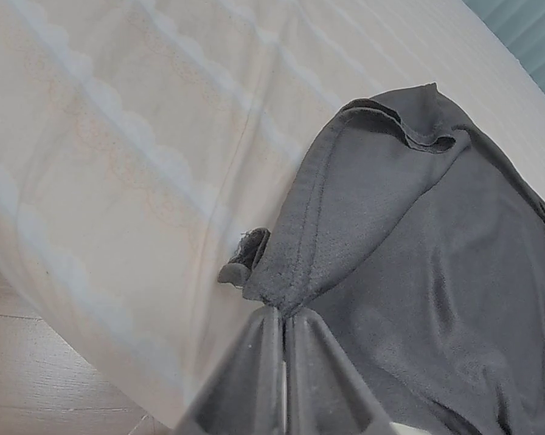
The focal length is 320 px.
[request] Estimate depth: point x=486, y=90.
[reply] approx. 49.1 centimeters
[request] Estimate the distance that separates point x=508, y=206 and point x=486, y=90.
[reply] approx. 30.1 centimeters
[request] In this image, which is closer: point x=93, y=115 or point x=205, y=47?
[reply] point x=93, y=115
